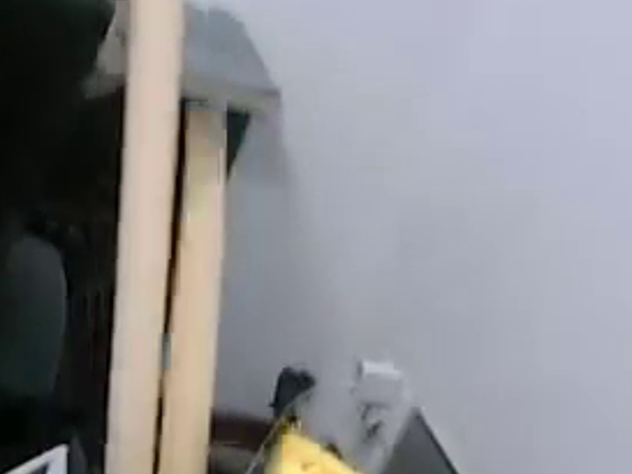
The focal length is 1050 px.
What's the camera depth reading for the spot at (x=628, y=237)? A rough figure will do.
Answer: 111 cm
Next, the distance between the spot at (x=441, y=361) and the spot at (x=309, y=200). A rough figure will do.
Answer: 35 cm
Farther one, the spot at (x=59, y=68) or the spot at (x=401, y=190)?
Answer: the spot at (x=401, y=190)
Checking: how far is the spot at (x=441, y=361) from my camera right now? A rough figure will do.
Answer: 136 cm
What's the depth of the spot at (x=309, y=183) in this frame? A rough figure will do.
Answer: 157 cm
How far off is the spot at (x=309, y=200) from whoever took this picture? A rough figure will do.
Answer: 158 cm
Camera-to-spot at (x=427, y=160) range? A rough figure will do.
Answer: 149 cm
